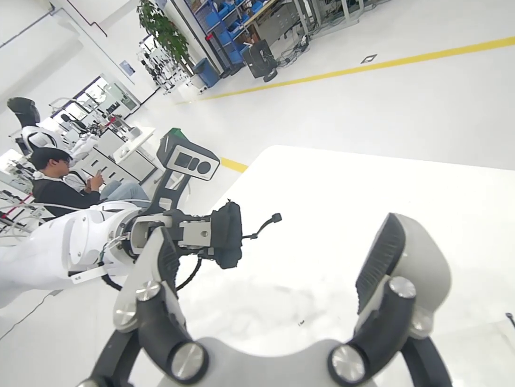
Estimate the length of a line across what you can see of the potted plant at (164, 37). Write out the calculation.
Real size ≈ 55.1 cm
Endpoints: (156, 46), (176, 27)
Size in the image = √((176 - 156)² + (46 - 27)²) = 28 px
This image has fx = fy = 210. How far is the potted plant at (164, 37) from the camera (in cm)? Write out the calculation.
Depth = focal length · real size / size in the image = 210 · 55.1 / 28 = 413.2 cm
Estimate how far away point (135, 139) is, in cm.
253.2
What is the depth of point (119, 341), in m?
0.070
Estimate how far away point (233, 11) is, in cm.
367.3
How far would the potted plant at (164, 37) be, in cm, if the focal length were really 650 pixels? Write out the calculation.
Depth = focal length · real size / size in the image = 650 · 55.1 / 28 = 1279.1 cm
